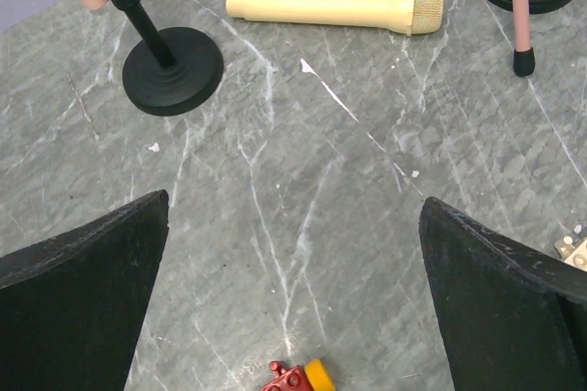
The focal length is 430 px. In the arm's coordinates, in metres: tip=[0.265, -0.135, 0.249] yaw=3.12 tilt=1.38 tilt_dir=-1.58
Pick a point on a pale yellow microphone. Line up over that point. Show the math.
Pale yellow microphone: at (404, 10)
Where the gripper would land: (330, 307)
Offset right in the image ≈ 0.080 m
Offset up in the image ≈ 0.274 m
Image right, in the arm's axes = (cos(yaw), sin(yaw)) = (cos(3.12), sin(3.12)) = (-1.000, 0.022)
Image up, in the arm's axes = (-sin(yaw), cos(yaw)) = (-0.022, -1.000)
Move = offset right × image right + offset up × image up = 0.080 × (-1.000, 0.022) + 0.274 × (-0.022, -1.000) = (-0.086, -0.272) m
Target = tip + move = (0.265, -0.135) + (-0.086, -0.272) = (0.179, -0.407) m
Length of the move = √((-0.086)² + (-0.272)²) = 0.285 m
Lined up before the move (within 0.02 m)? 0.285 ≥ 0.02, so no
